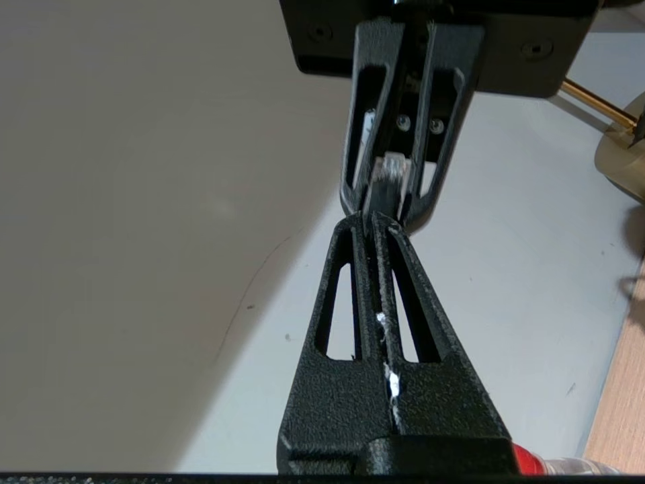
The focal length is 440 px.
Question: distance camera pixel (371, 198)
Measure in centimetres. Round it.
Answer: 14

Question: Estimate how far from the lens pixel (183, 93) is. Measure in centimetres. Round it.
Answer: 49

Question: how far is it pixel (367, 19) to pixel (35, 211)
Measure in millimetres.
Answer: 415

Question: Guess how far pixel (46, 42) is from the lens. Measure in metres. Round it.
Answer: 0.48

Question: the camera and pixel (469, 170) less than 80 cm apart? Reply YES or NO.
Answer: YES

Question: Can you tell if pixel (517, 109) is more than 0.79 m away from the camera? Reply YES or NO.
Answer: NO

